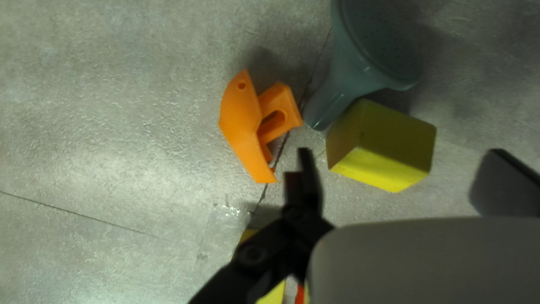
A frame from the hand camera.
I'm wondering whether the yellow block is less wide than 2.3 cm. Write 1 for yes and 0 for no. 0
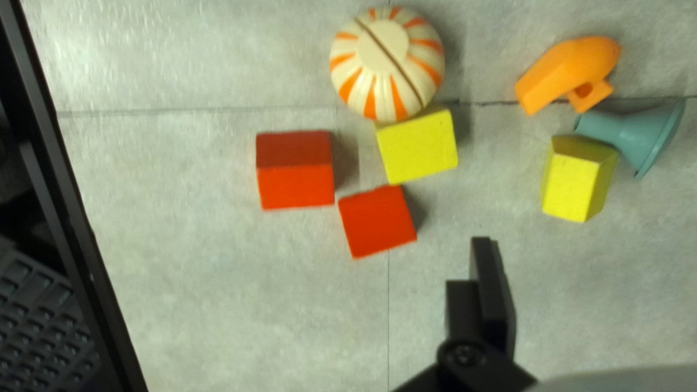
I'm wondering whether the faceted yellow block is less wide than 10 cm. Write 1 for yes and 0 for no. 1
